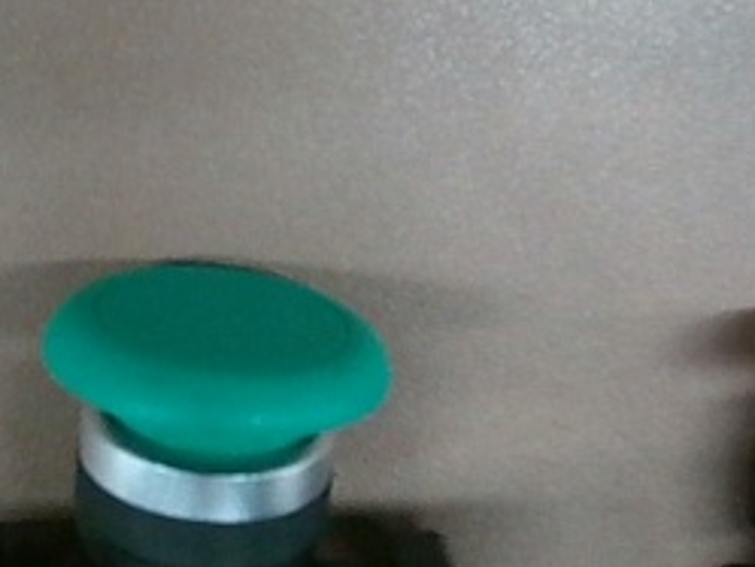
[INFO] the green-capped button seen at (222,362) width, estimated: 4 centimeters.
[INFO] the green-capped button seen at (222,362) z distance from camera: 12 centimeters.
